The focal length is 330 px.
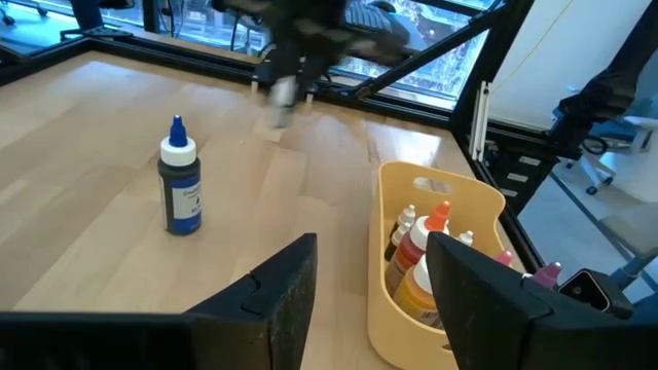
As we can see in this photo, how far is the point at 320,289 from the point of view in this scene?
31.8 cm

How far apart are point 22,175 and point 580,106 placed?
2.926 feet

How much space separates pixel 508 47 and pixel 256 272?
0.672m

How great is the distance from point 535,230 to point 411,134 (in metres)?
1.685

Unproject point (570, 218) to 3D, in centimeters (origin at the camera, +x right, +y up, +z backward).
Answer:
(155.5, -19.7, -215.1)

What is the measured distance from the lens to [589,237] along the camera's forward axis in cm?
200.1

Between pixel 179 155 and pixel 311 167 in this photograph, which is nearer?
pixel 179 155

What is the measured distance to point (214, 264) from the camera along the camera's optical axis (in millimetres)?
313

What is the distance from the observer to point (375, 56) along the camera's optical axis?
0.316 m

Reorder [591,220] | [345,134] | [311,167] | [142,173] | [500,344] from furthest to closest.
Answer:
[591,220]
[345,134]
[311,167]
[142,173]
[500,344]

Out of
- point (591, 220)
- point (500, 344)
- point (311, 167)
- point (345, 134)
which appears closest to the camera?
point (500, 344)

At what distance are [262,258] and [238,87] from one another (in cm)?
41.6

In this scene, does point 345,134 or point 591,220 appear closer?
point 345,134

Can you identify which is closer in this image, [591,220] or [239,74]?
[239,74]

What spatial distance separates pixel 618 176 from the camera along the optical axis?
2718mm

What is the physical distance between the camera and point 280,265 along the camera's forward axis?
3.11 inches

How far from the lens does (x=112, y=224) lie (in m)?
0.324

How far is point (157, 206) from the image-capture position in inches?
14.04

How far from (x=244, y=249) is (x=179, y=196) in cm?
8.3

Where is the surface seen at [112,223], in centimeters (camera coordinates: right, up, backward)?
(-21.6, -3.5, -32.5)

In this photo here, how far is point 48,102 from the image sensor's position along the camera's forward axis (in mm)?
453

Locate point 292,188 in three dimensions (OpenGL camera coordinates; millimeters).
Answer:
(-51, 0, -428)
